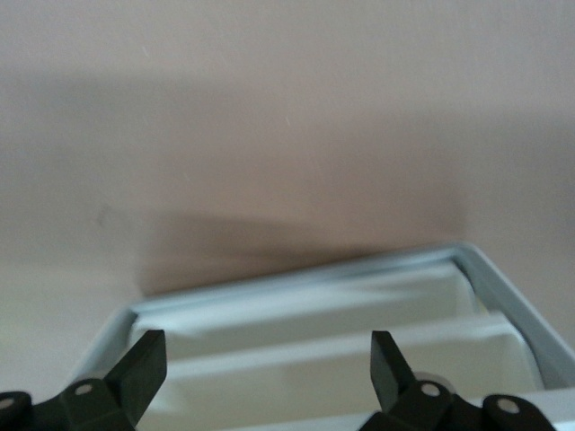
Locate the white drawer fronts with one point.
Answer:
(314, 328)

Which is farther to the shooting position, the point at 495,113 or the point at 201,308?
the point at 201,308

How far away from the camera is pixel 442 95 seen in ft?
0.700

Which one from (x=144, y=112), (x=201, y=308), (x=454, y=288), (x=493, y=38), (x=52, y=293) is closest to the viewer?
(x=493, y=38)

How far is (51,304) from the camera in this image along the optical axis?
0.306 metres

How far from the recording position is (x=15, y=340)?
12.93 inches

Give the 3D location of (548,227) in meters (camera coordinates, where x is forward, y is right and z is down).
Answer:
(0.252, 0.188, 0.006)

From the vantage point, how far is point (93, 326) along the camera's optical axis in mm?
316

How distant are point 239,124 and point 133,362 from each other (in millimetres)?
156

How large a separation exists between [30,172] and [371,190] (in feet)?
0.804

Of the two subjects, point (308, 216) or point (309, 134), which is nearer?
point (309, 134)

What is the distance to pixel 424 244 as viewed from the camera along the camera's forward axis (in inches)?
10.31

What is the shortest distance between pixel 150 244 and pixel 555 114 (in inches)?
11.58

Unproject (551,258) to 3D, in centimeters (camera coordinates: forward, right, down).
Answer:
(26.3, 19.9, 3.0)

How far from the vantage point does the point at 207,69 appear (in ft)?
0.696

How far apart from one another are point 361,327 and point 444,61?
0.192 metres

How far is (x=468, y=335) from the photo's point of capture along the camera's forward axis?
0.199 metres

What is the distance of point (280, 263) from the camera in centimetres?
27.5
